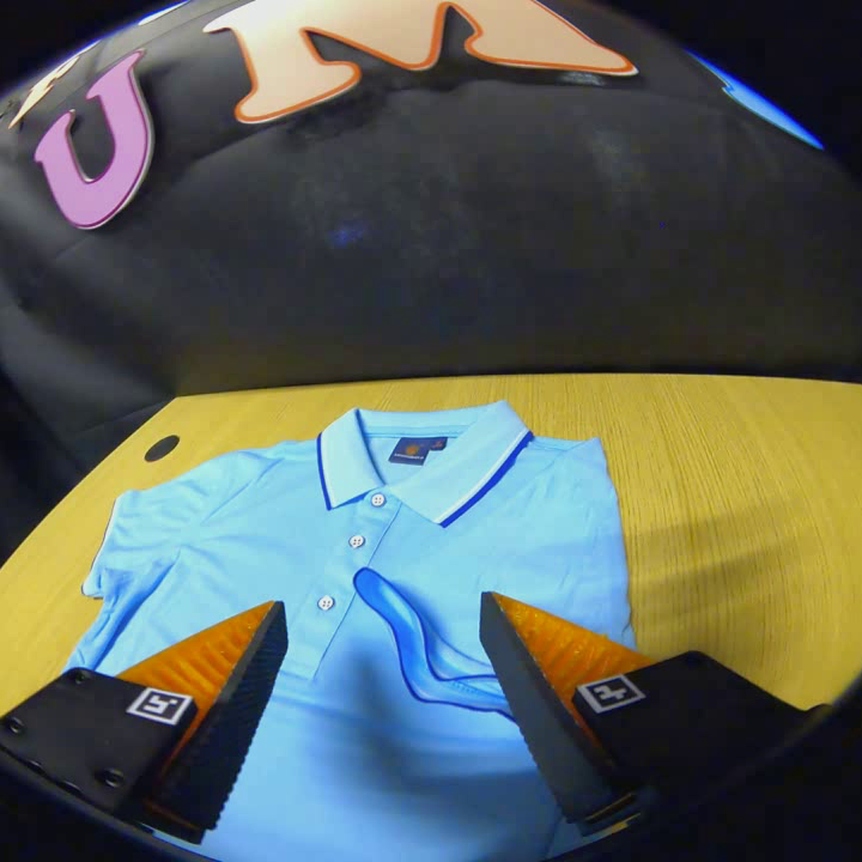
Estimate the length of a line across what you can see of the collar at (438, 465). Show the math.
Physical size ≈ 14.8 cm
Endpoints: (318, 472), (512, 461)
Apparent size = √((512 − 318)² + (472 − 461)²) = 194 px
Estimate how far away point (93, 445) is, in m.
0.572
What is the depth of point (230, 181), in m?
0.256
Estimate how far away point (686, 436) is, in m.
0.215
